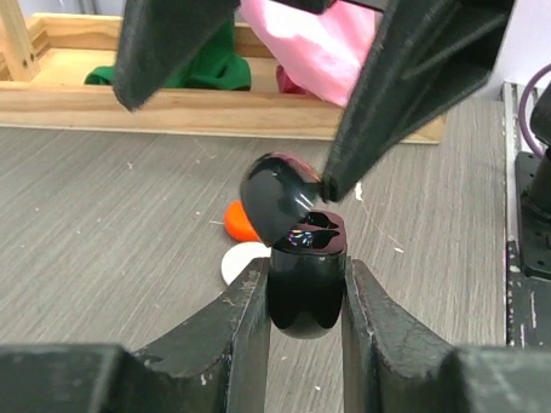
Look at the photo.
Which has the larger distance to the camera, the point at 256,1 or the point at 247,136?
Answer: point at 247,136
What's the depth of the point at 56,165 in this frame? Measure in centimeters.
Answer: 52.2
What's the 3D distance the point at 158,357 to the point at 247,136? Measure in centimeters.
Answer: 51.0
